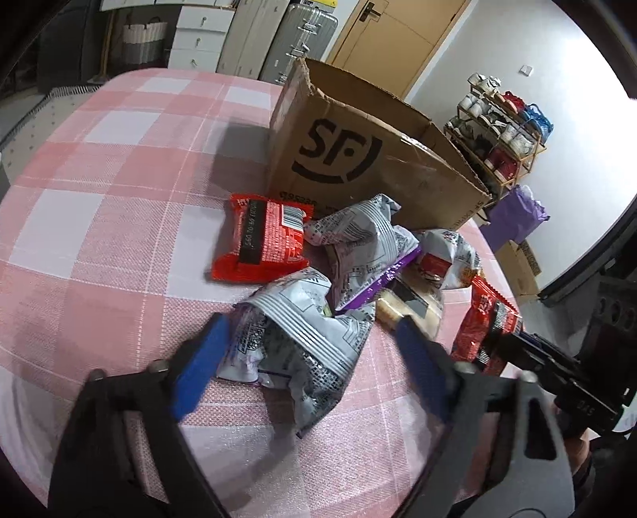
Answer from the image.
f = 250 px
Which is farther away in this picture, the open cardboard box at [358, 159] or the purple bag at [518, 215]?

It's the purple bag.

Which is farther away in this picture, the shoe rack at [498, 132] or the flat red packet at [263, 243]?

It's the shoe rack.

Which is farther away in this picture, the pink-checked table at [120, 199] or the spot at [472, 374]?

It's the pink-checked table at [120, 199].

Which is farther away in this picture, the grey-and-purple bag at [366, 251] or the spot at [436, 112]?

It's the spot at [436, 112].

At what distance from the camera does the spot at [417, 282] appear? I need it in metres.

It's 0.194 m away.

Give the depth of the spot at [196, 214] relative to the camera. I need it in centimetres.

Roughly 16.6 cm.

